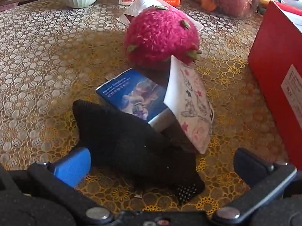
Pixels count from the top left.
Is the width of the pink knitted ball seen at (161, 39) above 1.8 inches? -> yes
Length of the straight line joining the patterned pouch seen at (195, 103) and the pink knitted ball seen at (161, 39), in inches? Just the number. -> 3.3
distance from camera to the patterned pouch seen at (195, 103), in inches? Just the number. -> 8.8
